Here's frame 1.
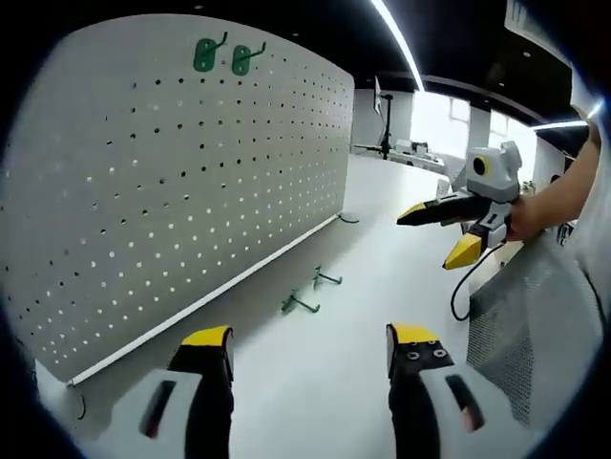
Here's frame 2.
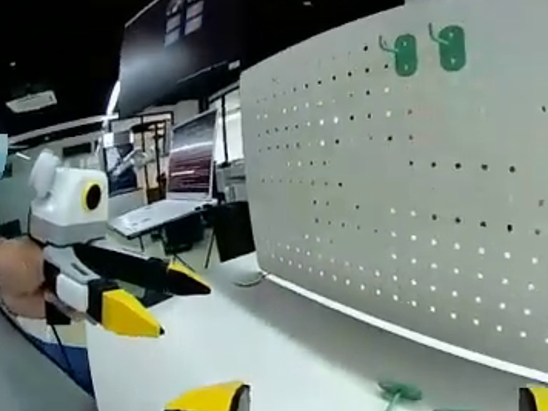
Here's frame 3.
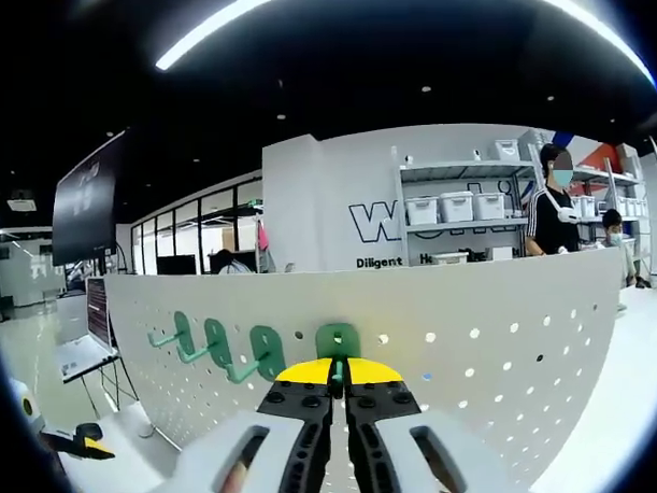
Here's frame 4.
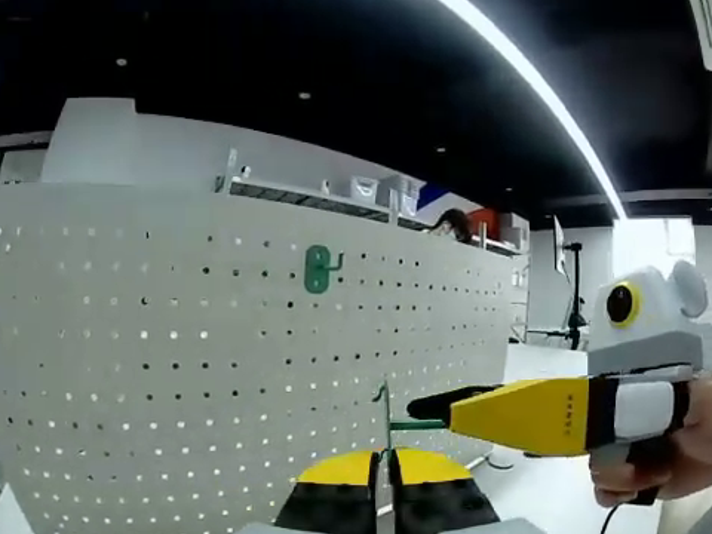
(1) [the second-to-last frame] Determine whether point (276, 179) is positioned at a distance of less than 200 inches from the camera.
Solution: yes
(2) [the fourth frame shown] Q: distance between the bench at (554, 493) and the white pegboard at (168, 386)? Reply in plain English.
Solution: The distance separating the bench at (554, 493) and the white pegboard at (168, 386) is roughly 21.0 inches.
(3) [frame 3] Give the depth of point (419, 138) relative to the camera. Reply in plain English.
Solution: The depth at point (419, 138) is 92.8 inches.
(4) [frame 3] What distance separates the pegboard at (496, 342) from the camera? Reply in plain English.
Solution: The pegboard at (496, 342) sits 3.7 inches from the camera.
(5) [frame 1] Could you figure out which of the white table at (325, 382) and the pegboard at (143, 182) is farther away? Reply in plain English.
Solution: In terms of distance to the camera, between the white table at (325, 382) and the pegboard at (143, 182) the larger belongs to the white table.
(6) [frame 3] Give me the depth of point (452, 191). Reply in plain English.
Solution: The distance from the camera to point (452, 191) is 87.2 inches.
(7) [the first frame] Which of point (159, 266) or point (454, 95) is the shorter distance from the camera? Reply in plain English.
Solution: Between point (159, 266) and point (454, 95), the one that comes first in depth is point (159, 266).
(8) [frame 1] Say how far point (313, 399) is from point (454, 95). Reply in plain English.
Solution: Point (313, 399) and point (454, 95) are 232.1 inches apart.
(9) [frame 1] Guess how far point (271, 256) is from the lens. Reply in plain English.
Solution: Point (271, 256) appears at a camera distance of 14.3 inches.
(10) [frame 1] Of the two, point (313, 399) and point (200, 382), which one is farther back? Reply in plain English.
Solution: Of the two, point (313, 399) and point (200, 382), the farther is point (313, 399).
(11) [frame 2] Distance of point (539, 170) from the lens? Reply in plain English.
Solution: Point (539, 170) is at a depth of 7.5 inches.
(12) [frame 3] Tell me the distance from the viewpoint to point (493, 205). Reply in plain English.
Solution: Along the camera's viewing axis, point (493, 205) is 64.5 inches out.
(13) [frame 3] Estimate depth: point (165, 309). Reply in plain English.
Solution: The distance from the camera to point (165, 309) is 7.3 inches.
